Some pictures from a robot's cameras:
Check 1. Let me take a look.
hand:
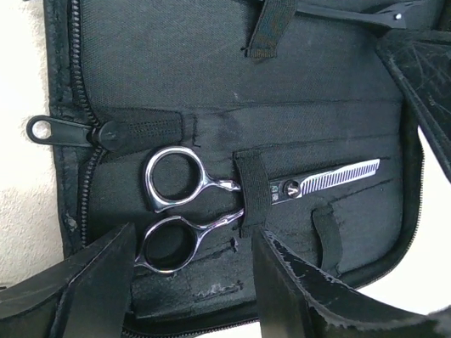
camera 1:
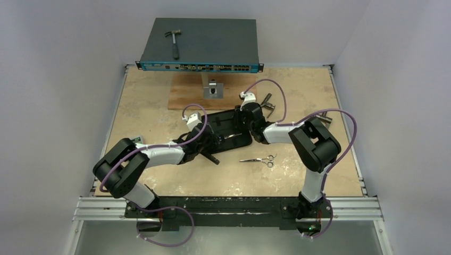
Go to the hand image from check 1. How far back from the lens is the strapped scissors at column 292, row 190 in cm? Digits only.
18.6
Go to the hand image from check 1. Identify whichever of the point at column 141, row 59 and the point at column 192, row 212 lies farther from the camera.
point at column 192, row 212
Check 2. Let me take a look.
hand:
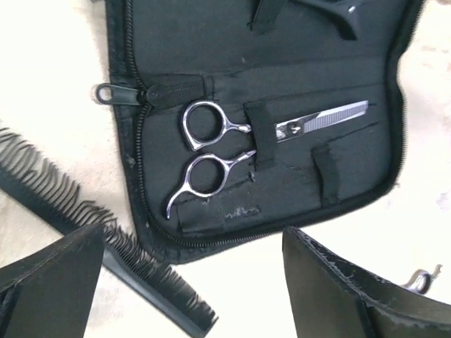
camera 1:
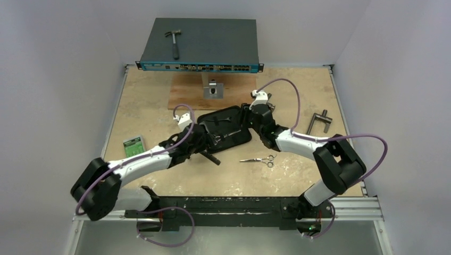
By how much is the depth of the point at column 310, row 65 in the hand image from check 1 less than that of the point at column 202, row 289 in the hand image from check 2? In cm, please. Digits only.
4.4
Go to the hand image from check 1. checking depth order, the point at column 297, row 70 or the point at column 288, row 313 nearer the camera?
point at column 288, row 313
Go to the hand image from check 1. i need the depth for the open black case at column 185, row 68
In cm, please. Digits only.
14.6
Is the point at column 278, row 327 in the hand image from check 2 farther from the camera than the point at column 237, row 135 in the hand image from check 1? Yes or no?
Yes.
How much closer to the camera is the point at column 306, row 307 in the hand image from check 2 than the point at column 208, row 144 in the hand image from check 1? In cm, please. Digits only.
4.7
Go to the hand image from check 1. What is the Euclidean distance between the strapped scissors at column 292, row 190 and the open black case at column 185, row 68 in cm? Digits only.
8.2
